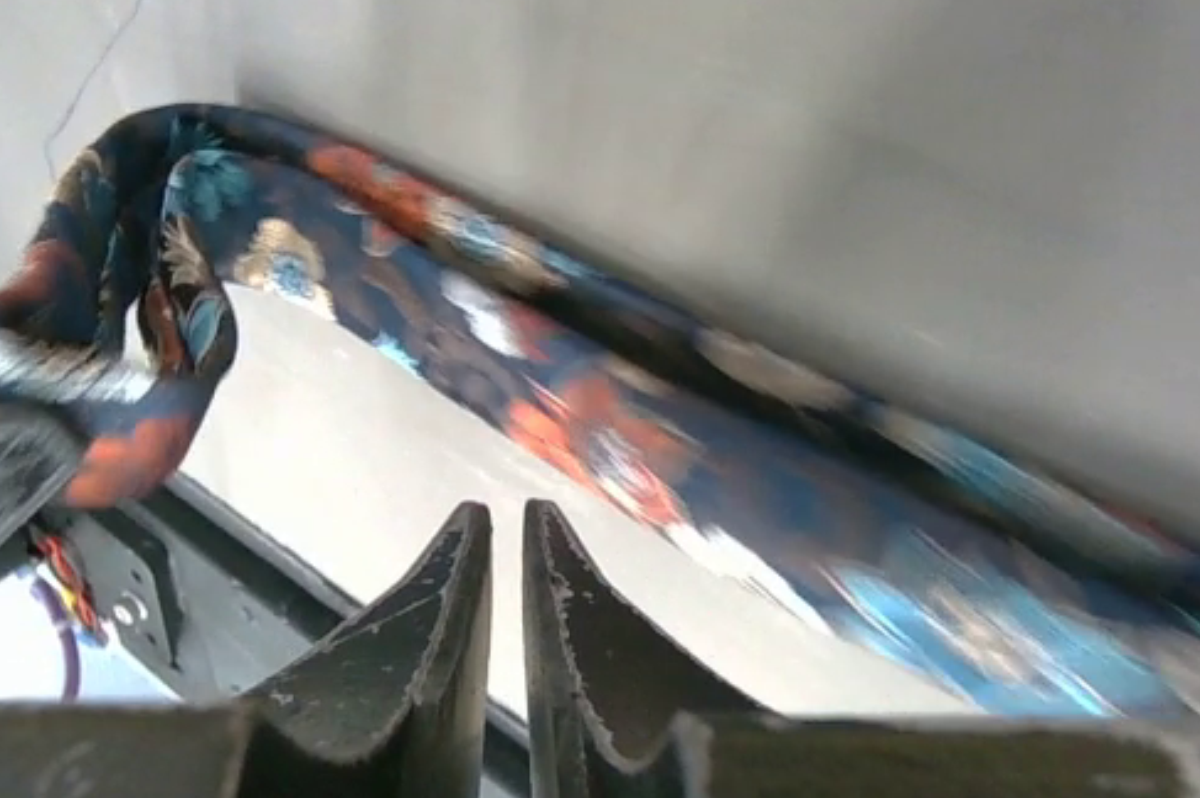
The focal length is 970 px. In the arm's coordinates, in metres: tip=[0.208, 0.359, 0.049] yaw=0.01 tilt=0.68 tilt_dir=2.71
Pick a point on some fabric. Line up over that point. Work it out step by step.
Fabric: at (910, 540)
Going straight down, the gripper lands at: (583, 448)
Offset right in the image ~ 0.053 m
Offset up in the image ~ 0.007 m, ignoring height (the point only appears below the landing spot because of the viewpoint)
Image right, in the arm's axes = (cos(yaw), sin(yaw)) = (cos(0.01), sin(0.01)) = (1.000, 0.010)
Image up, in the arm's axes = (-sin(yaw), cos(yaw)) = (-0.010, 1.000)
Move = offset right * image right + offset up * image up = 0.053 * (1.000, 0.010) + 0.007 * (-0.010, 1.000) = (0.053, 0.008) m
Goal = tip + move = (0.208, 0.359) + (0.053, 0.008) = (0.261, 0.367) m
Distance to move = sqrt(0.053**2 + 0.008**2) = 0.054 m
Lined up to begin with (within 0.02 m)? 0.054 >= 0.02, so no
